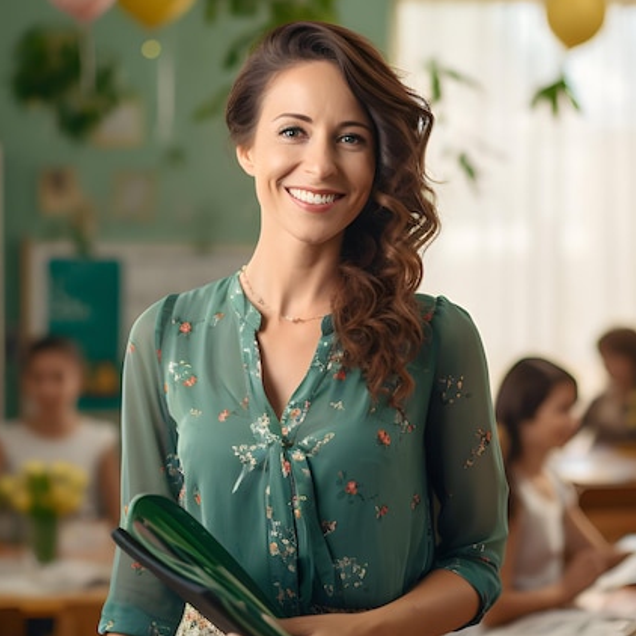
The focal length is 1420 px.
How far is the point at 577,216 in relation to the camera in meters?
6.63

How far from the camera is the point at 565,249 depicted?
6630mm

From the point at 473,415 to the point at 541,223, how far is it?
5.29m

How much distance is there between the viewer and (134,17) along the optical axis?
525 cm

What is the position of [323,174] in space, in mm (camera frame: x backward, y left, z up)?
(-1364, -5, 139)

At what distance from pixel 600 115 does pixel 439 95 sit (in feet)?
11.5

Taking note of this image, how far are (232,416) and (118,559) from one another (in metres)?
0.20

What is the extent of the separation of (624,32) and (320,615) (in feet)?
18.8

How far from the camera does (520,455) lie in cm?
349

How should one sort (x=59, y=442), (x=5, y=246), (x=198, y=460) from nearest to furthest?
(x=198, y=460)
(x=59, y=442)
(x=5, y=246)

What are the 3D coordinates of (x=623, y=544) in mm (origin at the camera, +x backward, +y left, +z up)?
(-3988, -854, -635)

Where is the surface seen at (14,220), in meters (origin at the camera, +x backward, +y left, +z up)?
(-6.13, 1.32, 0.42)

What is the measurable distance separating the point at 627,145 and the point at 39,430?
130 inches

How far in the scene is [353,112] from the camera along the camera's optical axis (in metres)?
1.38

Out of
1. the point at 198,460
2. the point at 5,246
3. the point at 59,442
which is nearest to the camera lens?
the point at 198,460

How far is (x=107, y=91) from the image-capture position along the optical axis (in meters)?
6.13

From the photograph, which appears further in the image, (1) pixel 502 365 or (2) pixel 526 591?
(1) pixel 502 365

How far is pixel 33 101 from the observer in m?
6.04

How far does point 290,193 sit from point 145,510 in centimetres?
35

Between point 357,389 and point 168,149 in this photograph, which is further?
point 168,149

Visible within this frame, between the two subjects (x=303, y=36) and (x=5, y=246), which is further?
(x=5, y=246)

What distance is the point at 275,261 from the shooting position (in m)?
1.47

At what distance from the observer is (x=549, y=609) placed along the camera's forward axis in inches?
126
